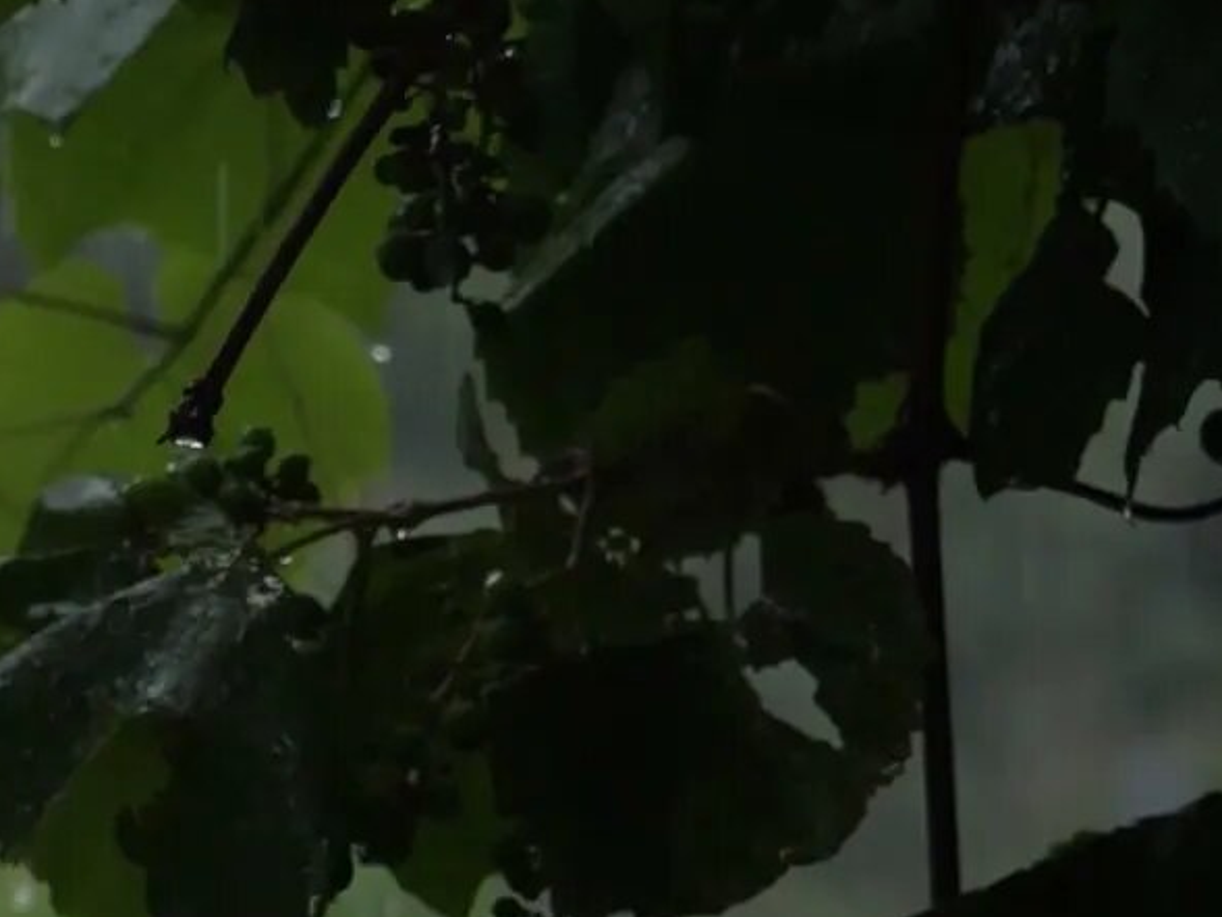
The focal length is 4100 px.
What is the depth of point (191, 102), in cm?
102.7
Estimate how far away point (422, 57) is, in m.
0.800
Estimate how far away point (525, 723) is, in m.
0.815
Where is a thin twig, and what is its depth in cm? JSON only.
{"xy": [276, 274], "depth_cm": 83.7}
